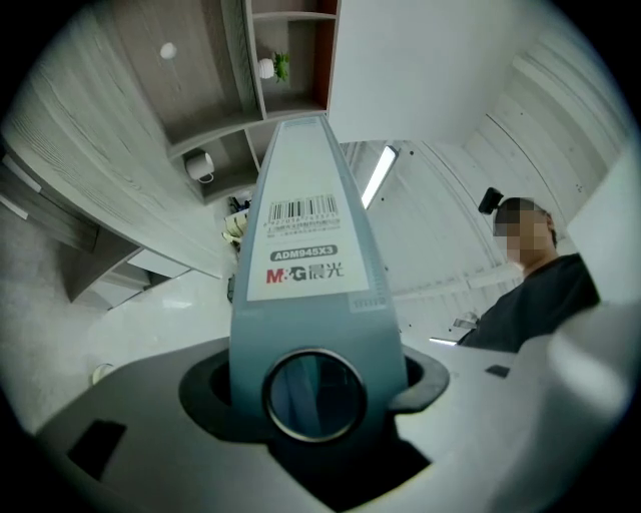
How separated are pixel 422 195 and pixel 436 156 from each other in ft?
1.92

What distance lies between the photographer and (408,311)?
2.91 metres

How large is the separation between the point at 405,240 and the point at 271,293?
2923 mm

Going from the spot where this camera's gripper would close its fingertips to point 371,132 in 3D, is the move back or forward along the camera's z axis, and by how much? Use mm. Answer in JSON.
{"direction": "forward", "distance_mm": 582}

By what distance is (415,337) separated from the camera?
280.3 centimetres

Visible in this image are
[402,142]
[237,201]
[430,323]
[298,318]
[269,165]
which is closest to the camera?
[298,318]

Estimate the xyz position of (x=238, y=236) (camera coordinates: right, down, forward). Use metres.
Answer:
(-1.621, -0.435, 2.835)

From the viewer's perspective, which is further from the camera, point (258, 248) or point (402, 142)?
point (402, 142)

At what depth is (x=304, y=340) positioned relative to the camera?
0.06 meters

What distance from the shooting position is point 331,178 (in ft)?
0.33

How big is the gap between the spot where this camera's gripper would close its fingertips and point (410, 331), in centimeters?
388.7

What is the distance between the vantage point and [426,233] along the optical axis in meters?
2.02

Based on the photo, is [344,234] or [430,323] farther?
[430,323]

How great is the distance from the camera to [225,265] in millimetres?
2203

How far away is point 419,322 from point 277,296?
11.646 ft

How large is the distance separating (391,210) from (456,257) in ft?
4.55

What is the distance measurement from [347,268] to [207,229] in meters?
0.67

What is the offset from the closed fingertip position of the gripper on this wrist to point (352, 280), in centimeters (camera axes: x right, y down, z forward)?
(0.8, -4.3, -4.0)

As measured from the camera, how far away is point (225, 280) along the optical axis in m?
2.03

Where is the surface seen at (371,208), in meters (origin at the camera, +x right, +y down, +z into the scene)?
(1.141, -1.089, 3.133)

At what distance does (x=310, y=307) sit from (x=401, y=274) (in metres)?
3.29

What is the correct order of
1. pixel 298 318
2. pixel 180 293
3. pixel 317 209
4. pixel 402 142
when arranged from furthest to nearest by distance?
pixel 402 142, pixel 180 293, pixel 317 209, pixel 298 318

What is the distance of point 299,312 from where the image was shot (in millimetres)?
66

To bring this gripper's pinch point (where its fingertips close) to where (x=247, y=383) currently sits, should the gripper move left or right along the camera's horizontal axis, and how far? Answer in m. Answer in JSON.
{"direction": "left", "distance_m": 0.041}

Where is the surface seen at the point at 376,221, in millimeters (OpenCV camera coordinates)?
(1238, -795, 3120)

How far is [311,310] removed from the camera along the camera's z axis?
66 millimetres

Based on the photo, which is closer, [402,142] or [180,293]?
[180,293]
